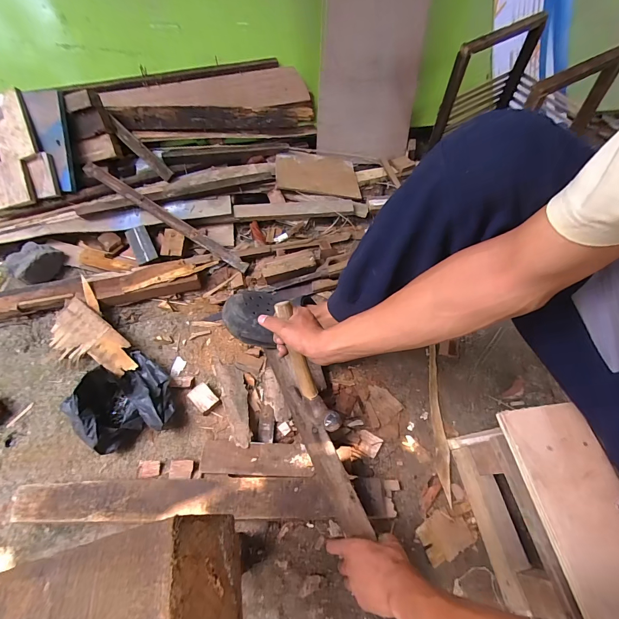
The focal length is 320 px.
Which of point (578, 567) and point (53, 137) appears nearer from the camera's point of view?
point (578, 567)

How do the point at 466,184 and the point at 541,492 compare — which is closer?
the point at 466,184

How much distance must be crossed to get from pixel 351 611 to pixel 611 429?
0.467m

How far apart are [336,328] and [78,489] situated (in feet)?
1.696

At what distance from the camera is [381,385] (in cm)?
72.2

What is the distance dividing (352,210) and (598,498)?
803 millimetres

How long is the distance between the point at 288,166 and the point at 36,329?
0.793 m

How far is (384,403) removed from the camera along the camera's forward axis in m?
0.702

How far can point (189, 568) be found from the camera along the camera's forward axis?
13.3 cm

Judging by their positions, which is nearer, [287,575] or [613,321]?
[613,321]

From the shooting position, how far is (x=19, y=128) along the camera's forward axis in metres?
0.812

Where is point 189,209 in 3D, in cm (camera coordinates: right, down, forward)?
(-33.2, -27.8, 90.1)

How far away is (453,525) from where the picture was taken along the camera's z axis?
0.585 metres

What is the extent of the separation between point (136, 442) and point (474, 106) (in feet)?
4.526

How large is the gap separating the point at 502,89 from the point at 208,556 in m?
1.445

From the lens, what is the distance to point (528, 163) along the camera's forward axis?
0.313 metres

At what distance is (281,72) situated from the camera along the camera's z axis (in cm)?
95.6

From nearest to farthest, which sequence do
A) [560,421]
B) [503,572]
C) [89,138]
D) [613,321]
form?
1. [613,321]
2. [560,421]
3. [503,572]
4. [89,138]

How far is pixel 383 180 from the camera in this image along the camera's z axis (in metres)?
1.097

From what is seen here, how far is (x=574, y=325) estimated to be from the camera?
1.199 ft

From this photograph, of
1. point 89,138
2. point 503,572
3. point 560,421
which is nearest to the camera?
point 560,421

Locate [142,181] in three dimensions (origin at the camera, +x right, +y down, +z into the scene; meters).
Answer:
(-0.481, -0.368, 0.936)

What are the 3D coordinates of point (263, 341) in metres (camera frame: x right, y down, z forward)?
(-0.092, 0.064, 0.645)
